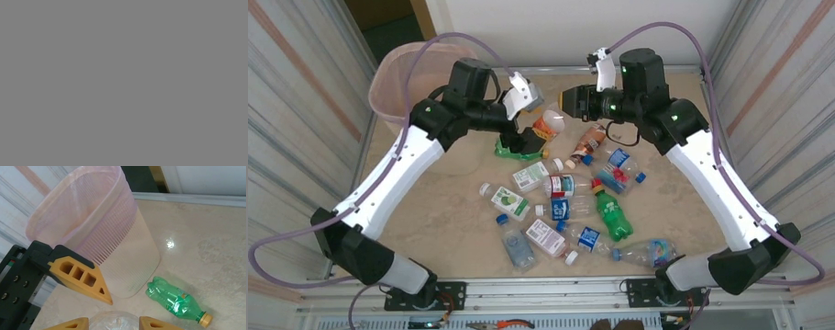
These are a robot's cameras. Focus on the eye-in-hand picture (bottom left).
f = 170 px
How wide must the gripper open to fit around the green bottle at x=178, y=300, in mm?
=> 57 mm.
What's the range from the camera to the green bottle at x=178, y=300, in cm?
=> 39.6 cm.
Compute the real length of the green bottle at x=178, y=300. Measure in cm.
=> 16.1 cm.
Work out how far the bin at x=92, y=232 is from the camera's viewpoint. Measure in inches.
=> 12.0 in.
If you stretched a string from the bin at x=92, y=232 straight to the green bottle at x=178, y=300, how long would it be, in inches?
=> 9.8 in.
